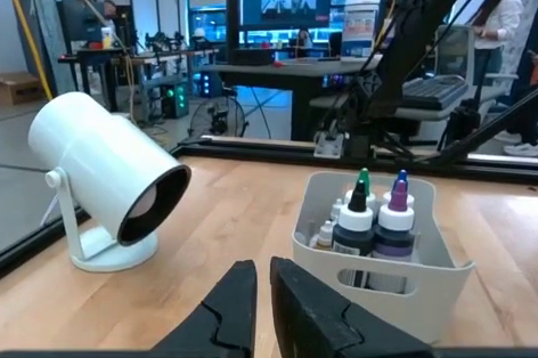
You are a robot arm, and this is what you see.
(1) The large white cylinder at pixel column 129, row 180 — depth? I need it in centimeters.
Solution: Its depth is about 35.8cm.
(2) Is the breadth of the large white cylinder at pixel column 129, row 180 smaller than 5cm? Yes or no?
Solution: no
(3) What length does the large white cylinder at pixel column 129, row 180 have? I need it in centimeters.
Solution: That's around 17.6cm.
